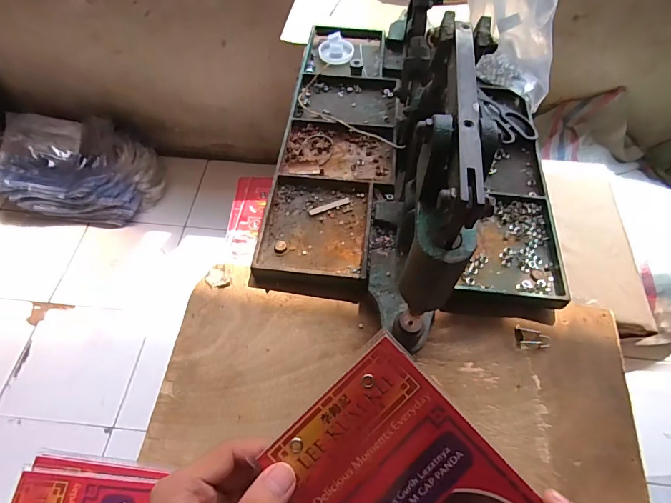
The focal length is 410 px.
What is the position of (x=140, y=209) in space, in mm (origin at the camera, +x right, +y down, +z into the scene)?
(-696, -149, 1460)

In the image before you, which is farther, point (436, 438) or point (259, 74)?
point (259, 74)

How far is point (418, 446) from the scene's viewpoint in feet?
0.811

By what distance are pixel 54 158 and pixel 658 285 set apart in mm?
1987

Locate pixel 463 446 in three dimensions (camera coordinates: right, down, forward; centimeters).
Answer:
(7.7, 11.8, 24.8)

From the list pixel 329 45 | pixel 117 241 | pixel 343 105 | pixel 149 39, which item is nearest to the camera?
pixel 343 105

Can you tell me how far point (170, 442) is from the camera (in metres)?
0.387

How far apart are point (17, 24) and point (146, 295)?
3.080ft

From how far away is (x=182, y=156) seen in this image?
1635 mm

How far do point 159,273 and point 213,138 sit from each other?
56.7cm

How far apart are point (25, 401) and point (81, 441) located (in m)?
0.237

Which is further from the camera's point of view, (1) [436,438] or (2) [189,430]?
(2) [189,430]

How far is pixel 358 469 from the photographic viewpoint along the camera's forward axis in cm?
24.5

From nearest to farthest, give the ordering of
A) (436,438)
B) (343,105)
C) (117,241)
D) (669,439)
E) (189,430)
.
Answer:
(436,438), (189,430), (343,105), (669,439), (117,241)

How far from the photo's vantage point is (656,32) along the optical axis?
3.718 ft

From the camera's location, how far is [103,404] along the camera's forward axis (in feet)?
3.608

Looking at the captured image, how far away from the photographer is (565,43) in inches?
44.32

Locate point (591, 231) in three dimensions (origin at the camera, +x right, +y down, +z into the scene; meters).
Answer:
(0.471, -0.037, 0.750)

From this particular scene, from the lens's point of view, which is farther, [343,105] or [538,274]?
[343,105]

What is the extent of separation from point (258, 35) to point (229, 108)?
0.268 meters

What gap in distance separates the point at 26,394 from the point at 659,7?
200.0 centimetres

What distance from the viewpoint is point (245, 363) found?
43.2cm

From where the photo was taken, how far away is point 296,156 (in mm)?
576
